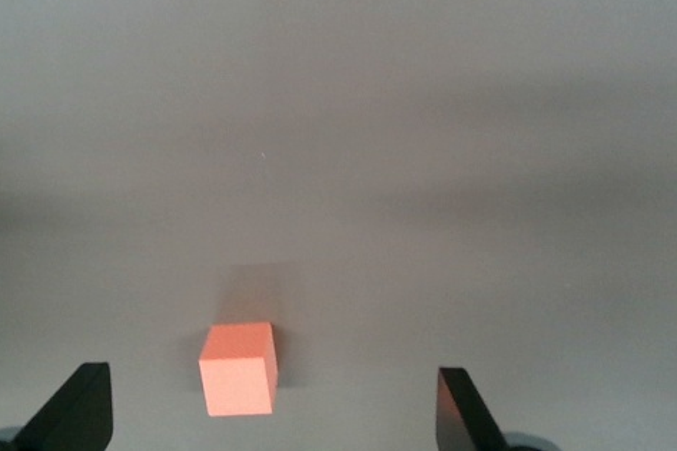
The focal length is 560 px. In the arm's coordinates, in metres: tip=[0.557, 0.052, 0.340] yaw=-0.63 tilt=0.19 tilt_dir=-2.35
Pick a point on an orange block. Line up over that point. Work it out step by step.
Orange block: at (236, 358)
Going straight down, the gripper lands at: (310, 128)
Offset right in the image ≈ -0.068 m
Offset up in the image ≈ -0.204 m
Image right, in the arm's axes = (cos(yaw), sin(yaw)) = (cos(-0.63), sin(-0.63)) = (0.808, -0.589)
Image up, in the arm's axes = (-sin(yaw), cos(yaw)) = (0.589, 0.808)
Move = offset right × image right + offset up × image up = -0.068 × (0.808, -0.589) + (-0.204) × (0.589, 0.808) = (-0.175, -0.125) m
New position = tip + move = (0.557, 0.052) + (-0.175, -0.125) = (0.382, -0.073) m
Distance to move = √((-0.175)² + (-0.125)²) = 0.215 m
Lined up before the move (within 0.02 m)? 0.215 ≥ 0.02, so no
